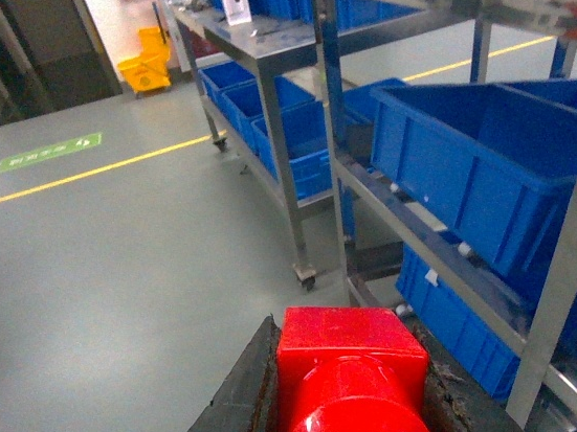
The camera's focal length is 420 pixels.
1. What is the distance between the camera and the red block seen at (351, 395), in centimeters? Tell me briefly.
The estimated depth of the red block seen at (351, 395) from the camera is 7.1 centimeters.
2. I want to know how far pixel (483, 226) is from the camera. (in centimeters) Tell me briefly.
From the lens, pixel (483, 226) is about 66.5 centimeters away.
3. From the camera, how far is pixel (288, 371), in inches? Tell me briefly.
The distance between the lens and pixel (288, 371) is 3.3 inches.
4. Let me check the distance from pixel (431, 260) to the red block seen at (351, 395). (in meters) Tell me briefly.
From pixel (431, 260) to the red block seen at (351, 395) it is 0.700 meters.
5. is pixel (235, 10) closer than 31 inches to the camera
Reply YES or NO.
NO
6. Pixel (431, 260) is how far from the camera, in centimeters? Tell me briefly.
The camera is separated from pixel (431, 260) by 72.6 centimeters.
